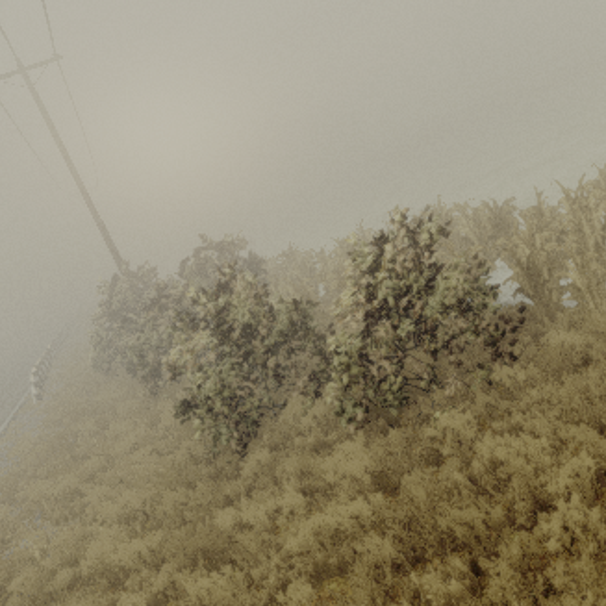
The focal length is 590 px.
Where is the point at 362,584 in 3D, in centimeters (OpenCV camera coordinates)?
(58, 250, 562)

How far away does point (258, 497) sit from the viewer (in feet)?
27.4

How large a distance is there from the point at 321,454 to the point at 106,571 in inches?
127

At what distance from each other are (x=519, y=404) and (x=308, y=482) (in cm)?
297

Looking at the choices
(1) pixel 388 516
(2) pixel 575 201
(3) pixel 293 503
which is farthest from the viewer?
(2) pixel 575 201

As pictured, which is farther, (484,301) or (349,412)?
(349,412)

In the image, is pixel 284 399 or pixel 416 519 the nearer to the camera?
pixel 416 519

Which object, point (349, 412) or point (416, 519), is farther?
point (349, 412)

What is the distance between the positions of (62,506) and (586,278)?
1078 cm

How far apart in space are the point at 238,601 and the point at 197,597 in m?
0.71

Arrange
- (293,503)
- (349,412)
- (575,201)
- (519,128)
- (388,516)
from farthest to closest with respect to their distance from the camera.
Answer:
(519,128) → (575,201) → (349,412) → (293,503) → (388,516)

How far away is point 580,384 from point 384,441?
8.73 feet

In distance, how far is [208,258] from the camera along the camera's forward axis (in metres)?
20.9

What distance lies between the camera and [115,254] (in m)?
24.2

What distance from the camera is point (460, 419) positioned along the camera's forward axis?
7.17m

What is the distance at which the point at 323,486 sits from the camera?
8249 mm

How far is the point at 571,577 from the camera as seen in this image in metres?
4.60

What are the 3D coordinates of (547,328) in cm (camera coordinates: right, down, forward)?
(380, 39, 885)

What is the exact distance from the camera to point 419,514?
6024mm

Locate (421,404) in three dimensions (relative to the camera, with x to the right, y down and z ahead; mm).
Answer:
(1761, 1439, 8640)

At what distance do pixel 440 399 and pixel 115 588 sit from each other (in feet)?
16.5

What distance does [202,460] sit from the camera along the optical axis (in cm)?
1125
